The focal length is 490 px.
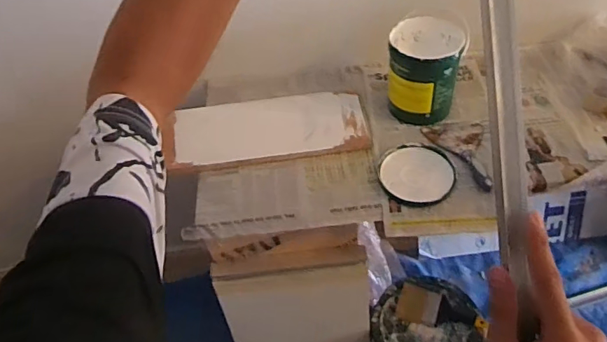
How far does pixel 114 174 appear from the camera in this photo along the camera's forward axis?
1.023ft

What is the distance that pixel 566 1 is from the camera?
1645 millimetres

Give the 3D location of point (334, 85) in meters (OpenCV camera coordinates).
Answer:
(0.088, -0.244, 1.372)

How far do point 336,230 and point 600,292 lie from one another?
1284 mm

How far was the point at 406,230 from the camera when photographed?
1.044 m

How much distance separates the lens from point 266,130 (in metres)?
1.229

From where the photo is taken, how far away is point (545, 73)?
1330mm

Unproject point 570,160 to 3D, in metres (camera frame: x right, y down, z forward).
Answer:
(0.618, -0.023, 1.100)

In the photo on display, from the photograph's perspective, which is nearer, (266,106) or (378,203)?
(378,203)

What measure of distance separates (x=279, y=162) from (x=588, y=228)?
1429 millimetres

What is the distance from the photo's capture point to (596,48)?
4.330 ft

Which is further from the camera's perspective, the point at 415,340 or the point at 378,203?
the point at 415,340

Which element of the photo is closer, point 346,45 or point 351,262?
point 351,262

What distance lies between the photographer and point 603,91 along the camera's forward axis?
48.46 inches

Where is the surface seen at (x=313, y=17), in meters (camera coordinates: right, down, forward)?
(0.028, -0.441, 1.393)

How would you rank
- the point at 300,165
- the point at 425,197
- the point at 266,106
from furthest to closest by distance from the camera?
the point at 266,106, the point at 300,165, the point at 425,197

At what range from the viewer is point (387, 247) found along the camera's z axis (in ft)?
5.891

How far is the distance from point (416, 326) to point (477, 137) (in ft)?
1.922

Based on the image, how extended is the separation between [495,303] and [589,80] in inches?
44.86

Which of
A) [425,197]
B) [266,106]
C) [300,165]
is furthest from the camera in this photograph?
[266,106]

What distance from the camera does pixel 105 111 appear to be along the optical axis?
34.3 cm

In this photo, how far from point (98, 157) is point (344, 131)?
3.022 ft

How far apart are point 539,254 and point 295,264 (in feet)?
3.068
